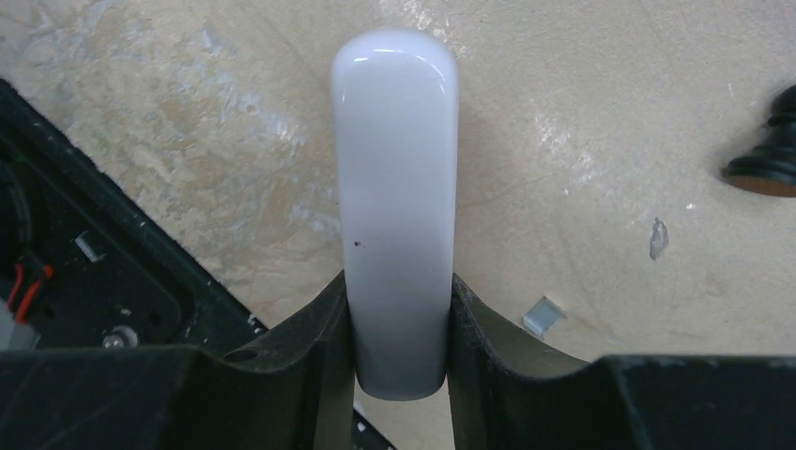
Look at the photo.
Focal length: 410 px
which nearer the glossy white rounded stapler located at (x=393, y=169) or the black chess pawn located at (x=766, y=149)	glossy white rounded stapler
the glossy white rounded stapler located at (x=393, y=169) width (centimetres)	2.7
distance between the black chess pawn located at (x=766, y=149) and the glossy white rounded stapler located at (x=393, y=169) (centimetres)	11.5
